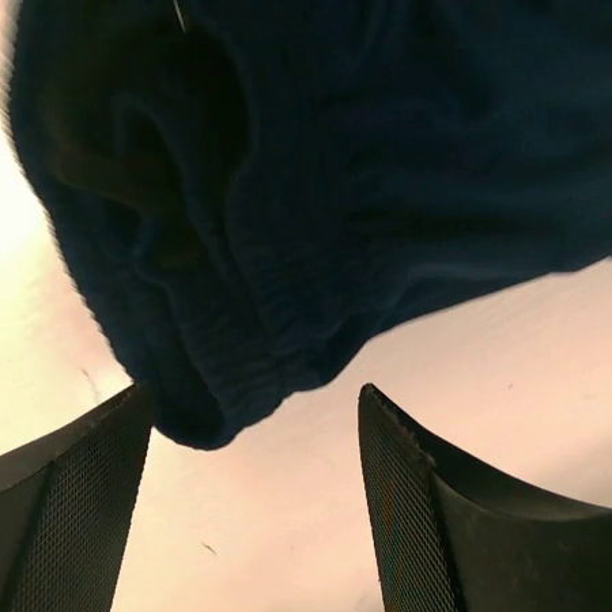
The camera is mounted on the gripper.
**Question:** The shorts located at (382, 163) sideways from the fingers: how far? Give it in cm.
**Answer:** Centering the tool tip on the shorts located at (382, 163) calls for a sideways translation of 4.5 centimeters right.

**Question:** How far past the fingertips, in the pointing direction, is the shorts located at (382, 163)? Give it in cm.
**Answer:** For the fingertips to be even with the shorts located at (382, 163), the arm must advance 8.6 centimeters.

